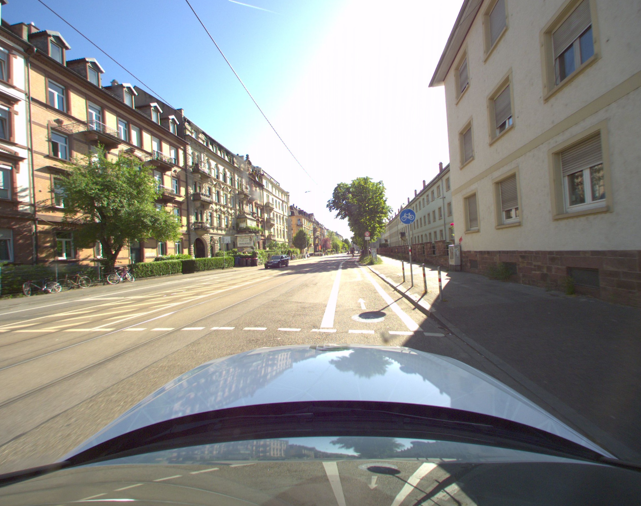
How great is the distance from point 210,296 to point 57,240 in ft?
54.6

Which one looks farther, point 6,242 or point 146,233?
point 146,233

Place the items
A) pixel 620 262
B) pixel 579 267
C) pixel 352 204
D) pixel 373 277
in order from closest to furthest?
pixel 620 262
pixel 579 267
pixel 373 277
pixel 352 204

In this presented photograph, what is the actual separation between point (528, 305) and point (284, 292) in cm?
764

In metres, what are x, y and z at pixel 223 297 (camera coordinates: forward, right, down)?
(9.54, -3.64, 1.67)

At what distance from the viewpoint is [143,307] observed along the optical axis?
8519mm

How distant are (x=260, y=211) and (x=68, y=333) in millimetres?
50402

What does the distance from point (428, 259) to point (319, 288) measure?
10.9 m

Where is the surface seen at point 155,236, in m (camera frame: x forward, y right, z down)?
(21.87, -14.16, -1.37)

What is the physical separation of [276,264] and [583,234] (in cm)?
2511

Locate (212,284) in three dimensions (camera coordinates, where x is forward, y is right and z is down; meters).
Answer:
(14.57, -6.20, 1.79)

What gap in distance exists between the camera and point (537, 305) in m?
5.29

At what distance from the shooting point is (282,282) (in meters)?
13.7

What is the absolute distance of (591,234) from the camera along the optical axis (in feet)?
17.0

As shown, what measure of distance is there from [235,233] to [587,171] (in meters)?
43.0

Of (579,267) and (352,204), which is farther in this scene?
(352,204)

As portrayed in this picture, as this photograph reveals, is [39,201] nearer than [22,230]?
No

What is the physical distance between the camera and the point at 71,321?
710 cm

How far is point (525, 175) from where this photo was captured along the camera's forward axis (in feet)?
23.5

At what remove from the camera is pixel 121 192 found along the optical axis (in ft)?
55.5

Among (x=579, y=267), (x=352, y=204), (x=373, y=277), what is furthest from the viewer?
(x=352, y=204)

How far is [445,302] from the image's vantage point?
6.39 metres

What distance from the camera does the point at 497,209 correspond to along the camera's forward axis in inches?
344
